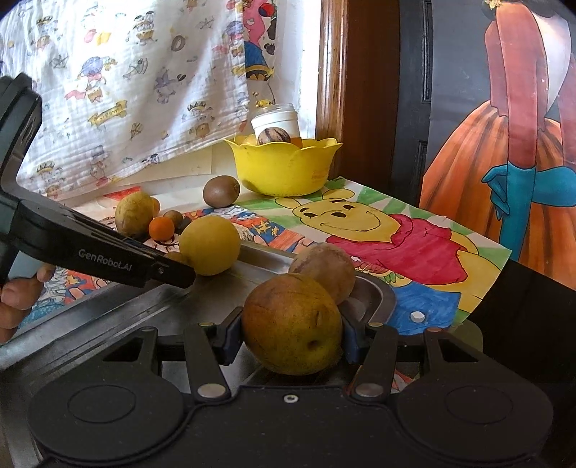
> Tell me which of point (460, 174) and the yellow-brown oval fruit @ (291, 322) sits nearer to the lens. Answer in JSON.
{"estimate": "yellow-brown oval fruit @ (291, 322)"}
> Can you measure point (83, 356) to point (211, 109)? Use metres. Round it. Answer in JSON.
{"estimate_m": 0.47}
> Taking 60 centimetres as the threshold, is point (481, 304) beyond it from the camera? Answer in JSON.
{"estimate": false}
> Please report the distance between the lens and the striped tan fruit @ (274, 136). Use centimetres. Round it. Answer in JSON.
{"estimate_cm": 38}
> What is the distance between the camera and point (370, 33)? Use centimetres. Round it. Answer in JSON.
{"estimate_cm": 46}
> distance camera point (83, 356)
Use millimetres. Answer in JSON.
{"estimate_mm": 135}
